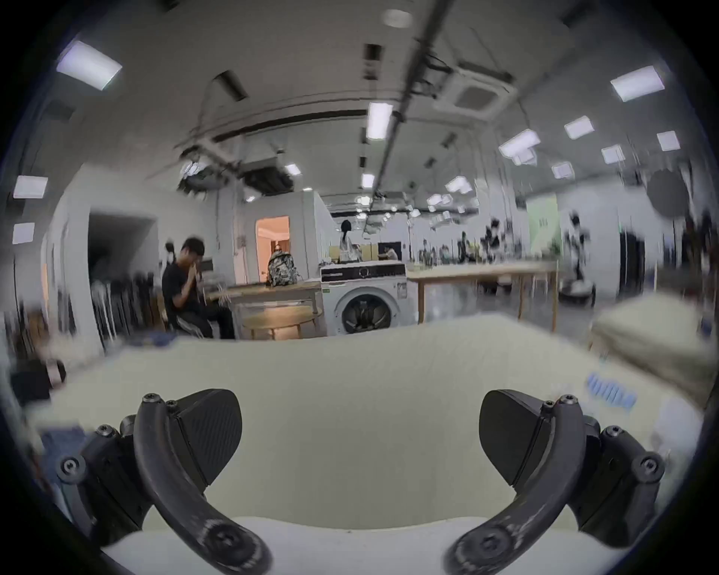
**Question:** If you measured from the camera, how much farther would the point at (419, 191) be than the point at (324, 347) in meters? Format: JSON
**Answer:** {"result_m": 7.00}

**Question:** As seen in the photo, which lies farther from the camera: the point at (190, 241) or the point at (386, 211)? Format: JSON
**Answer:** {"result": "point at (386, 211)"}

**Question:** i need the depth for the point at (358, 409)
(in meters) Format: JSON
**Answer:** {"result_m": 0.44}

